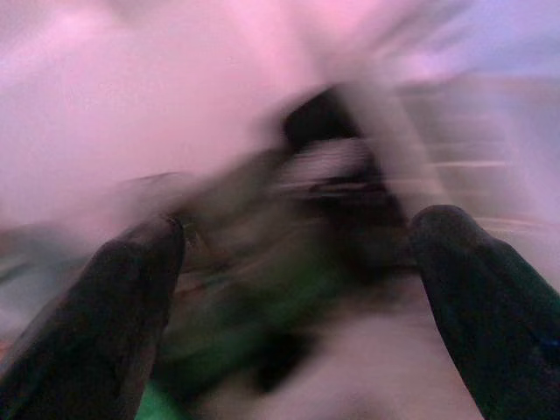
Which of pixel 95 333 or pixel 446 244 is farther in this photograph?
pixel 446 244

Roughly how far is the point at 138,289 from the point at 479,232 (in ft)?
0.242

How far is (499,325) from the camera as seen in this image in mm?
65

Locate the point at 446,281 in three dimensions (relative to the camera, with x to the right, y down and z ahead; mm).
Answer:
(40, 18, 82)

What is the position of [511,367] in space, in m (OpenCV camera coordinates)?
(0.043, 0.029, 0.063)

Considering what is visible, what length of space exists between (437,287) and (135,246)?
0.071 meters

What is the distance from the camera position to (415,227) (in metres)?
0.099

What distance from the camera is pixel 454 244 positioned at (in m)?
0.079

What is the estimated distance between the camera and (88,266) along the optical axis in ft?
0.231

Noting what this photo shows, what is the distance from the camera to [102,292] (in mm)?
64

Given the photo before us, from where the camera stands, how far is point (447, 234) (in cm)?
8.3

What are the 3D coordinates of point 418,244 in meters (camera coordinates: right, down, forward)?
(0.039, 0.011, 0.095)

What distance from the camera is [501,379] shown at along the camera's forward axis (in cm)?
6.6

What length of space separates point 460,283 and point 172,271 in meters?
0.066

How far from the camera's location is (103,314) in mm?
62

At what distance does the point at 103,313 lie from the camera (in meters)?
0.062

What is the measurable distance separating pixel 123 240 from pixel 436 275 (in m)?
0.074

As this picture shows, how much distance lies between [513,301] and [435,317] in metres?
0.025
